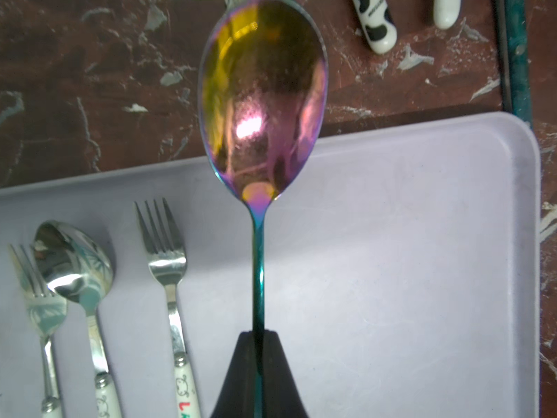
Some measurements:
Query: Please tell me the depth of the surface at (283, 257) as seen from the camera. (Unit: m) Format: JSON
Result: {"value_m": 0.158}
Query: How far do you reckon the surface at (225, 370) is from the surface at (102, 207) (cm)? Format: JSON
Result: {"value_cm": 12.9}
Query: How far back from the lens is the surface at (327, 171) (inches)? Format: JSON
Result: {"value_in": 6.2}
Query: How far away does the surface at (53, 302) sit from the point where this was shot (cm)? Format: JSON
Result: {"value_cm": 13.2}
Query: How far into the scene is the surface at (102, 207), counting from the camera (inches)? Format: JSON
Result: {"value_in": 5.2}
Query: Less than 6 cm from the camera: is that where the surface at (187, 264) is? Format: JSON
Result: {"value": false}
